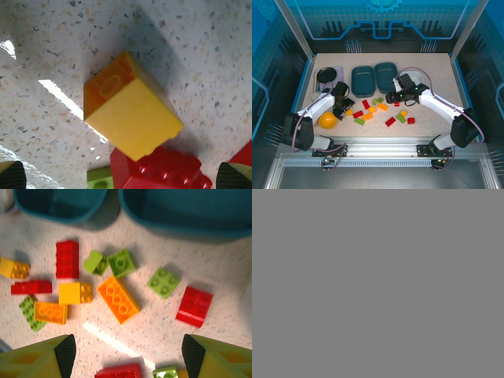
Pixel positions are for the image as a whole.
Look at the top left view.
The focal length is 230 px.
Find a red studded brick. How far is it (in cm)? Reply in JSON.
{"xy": [161, 179], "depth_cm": 13.2}
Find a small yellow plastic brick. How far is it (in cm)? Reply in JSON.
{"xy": [129, 116], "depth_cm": 10.3}
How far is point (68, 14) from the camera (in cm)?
10.8
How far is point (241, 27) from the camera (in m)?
0.122
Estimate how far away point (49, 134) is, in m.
0.142
